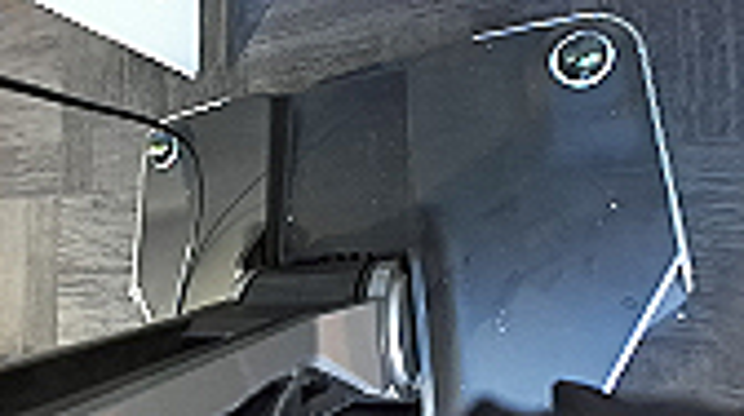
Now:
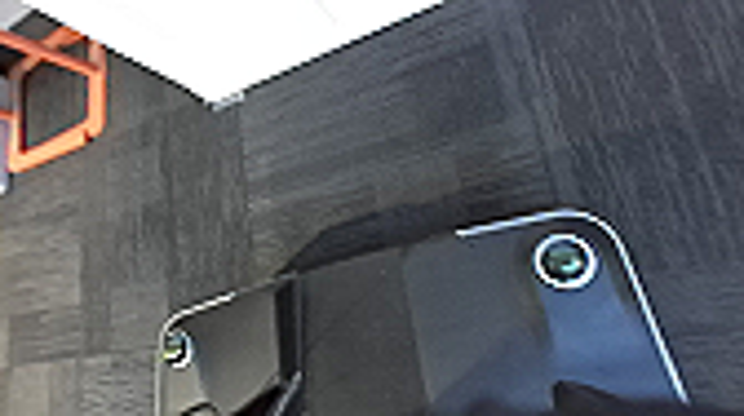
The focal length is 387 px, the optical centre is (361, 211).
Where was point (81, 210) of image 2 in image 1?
[63, 44]
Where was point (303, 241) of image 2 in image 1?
[300, 90]
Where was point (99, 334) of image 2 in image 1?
[79, 172]
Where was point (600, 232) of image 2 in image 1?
[623, 32]
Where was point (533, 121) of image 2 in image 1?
out of view
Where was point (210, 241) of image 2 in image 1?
[201, 84]
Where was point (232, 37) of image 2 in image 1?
out of view
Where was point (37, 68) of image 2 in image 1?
out of view
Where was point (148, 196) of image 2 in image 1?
hidden
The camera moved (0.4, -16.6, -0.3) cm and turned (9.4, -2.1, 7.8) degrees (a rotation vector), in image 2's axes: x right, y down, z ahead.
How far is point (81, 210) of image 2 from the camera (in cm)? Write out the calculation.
Same point in image 1: (63, 44)
Lens distortion: small
Corrected for the turn = (63, 44) rotated by (-9.4, 2.1, -7.8) degrees = (84, 155)
Shift in y = 155 - 210 = -55 px
Pixels from centre = 155 - 211 = -56 px
Depth = (focal length × move down - pixels from centre × move ahead) / shift = (387 × (-16.6) - (-56) × (-0.3)) / (-55) = (-6424.2 - 16.8) / (-55) = -6441 / (-55) = 117.1 cm
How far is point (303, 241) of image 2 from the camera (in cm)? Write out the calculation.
Same point in image 1: (300, 90)
Lens distortion: small
Corrected for the turn = (300, 90) rotated by (-9.4, 2.1, -7.8) degrees = (305, 165)
Shift in y = 165 - 241 = -76 px
Pixels from centre = 165 - 211 = -46 px
Depth = (focal length × move down - pixels from centre × move ahead) / shift = (387 × (-16.6) - (-46) × (-0.3)) / (-76) = (-6424.2 - 13.8) / (-76) = -6438 / (-76) = 84.7 cm
